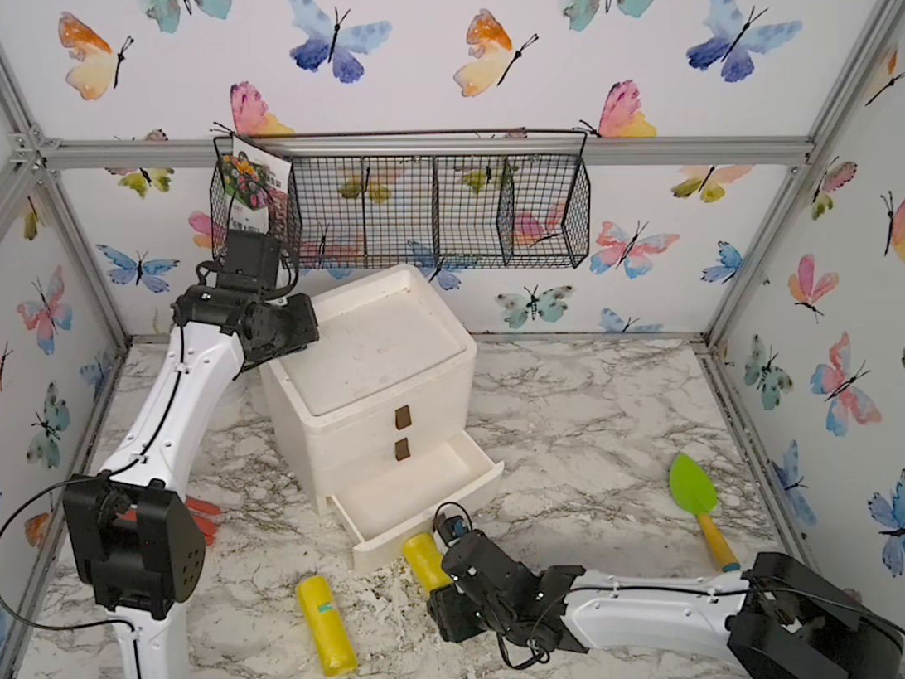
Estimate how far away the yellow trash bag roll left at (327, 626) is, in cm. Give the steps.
Real span ≈ 13.7 cm
Edge pixels: (310, 578), (344, 673)
Span in the image = √((344 − 310)² + (673 − 578)²) = 101 px
Focal length ≈ 620 px
Depth = focal length × real span ÷ span in the image = 620 × 13.7 ÷ 101 = 84.1 cm
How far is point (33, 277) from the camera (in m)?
1.005
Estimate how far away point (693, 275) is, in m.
1.165
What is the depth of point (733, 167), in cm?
99.7
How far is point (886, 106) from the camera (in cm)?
87.0
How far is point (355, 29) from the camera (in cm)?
84.3
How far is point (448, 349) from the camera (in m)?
0.884
